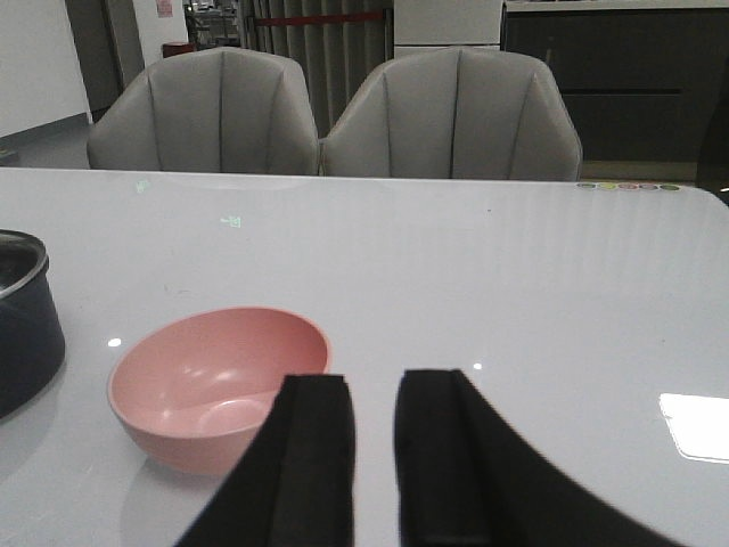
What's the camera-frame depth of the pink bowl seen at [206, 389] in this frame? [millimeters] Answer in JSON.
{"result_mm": 390}
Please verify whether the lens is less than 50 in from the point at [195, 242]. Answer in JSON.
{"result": true}
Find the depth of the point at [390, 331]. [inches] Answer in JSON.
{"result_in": 19.1}
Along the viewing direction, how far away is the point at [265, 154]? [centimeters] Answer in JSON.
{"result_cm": 118.1}
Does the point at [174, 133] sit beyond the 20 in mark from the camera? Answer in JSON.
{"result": true}
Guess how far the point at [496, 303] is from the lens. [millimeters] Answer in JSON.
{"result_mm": 524}
